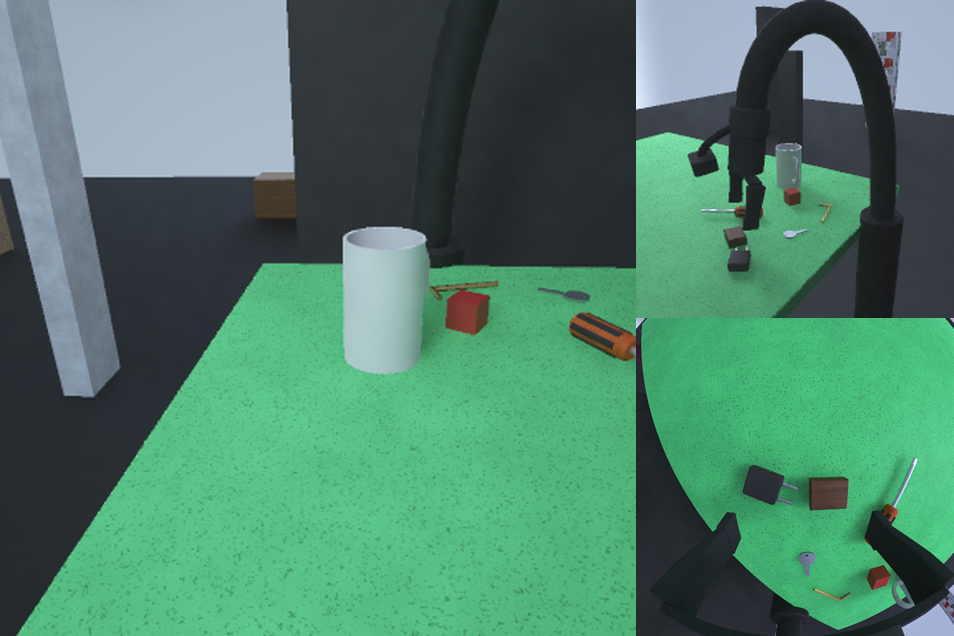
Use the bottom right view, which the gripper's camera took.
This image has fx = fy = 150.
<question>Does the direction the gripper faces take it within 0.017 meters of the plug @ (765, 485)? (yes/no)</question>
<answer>no</answer>
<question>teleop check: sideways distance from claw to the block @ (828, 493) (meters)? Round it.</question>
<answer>Roughly 0.03 meters to the right for the block @ (828, 493).</answer>
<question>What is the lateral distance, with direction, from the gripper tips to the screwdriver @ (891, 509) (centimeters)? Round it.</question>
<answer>It's 12 centimeters to the right.</answer>
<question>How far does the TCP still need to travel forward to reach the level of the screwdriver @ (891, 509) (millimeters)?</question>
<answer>Still 46 millimeters.</answer>
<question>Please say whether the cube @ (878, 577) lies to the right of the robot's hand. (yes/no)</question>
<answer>yes</answer>
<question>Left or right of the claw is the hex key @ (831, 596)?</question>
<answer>Right, no doubt.</answer>
